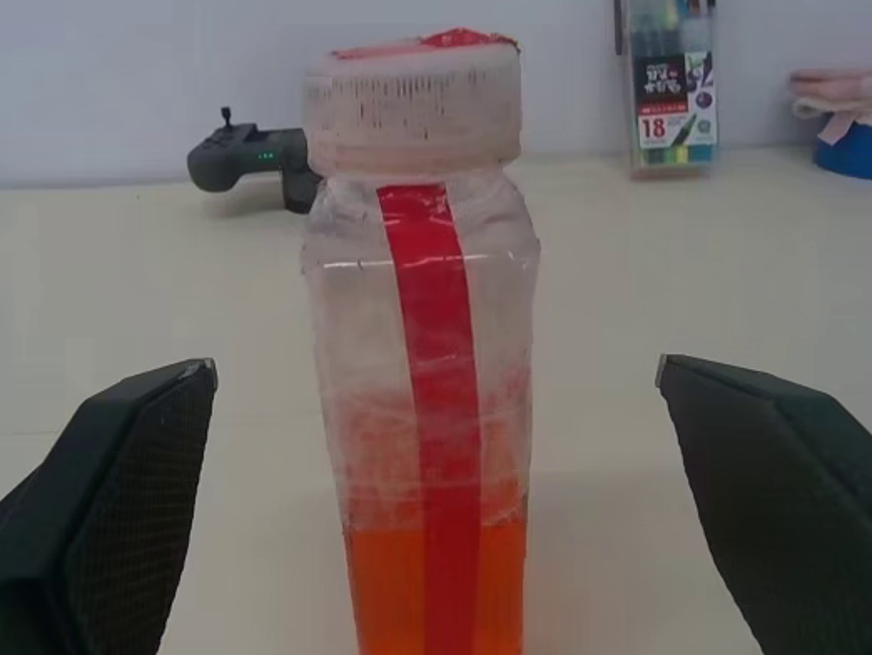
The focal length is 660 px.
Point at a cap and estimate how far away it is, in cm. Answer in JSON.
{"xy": [410, 107], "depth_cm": 10.2}
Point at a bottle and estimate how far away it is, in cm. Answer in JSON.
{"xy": [421, 243], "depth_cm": 10.6}
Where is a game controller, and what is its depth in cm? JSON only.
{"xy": [236, 151], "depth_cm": 49.4}
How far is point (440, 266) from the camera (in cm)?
10.6
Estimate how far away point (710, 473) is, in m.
0.088
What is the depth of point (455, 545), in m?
0.130
